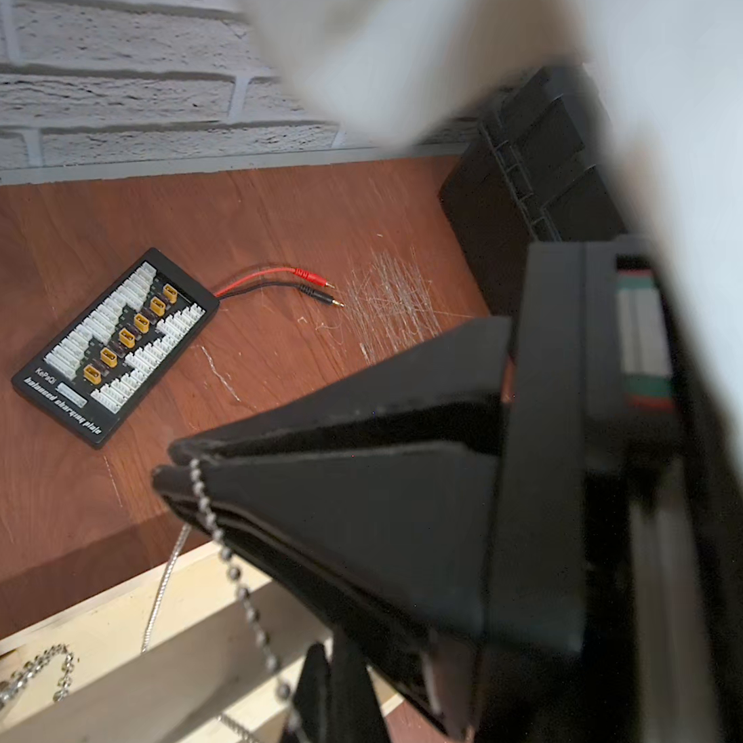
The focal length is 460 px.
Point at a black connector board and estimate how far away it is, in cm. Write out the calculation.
Position in the image: (95, 371)
Edge pixels: (53, 416), (181, 269)
Span in pixels = √((181 − 53)² + (416 − 269)²) = 195 px
Real span ≈ 14.1 cm
Distance from the camera = focal length × real span / span in pixels = 460 × 14.1 / 195 = 33.3 cm
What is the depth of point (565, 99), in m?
0.41
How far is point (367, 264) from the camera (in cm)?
48.3
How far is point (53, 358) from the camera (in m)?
0.31
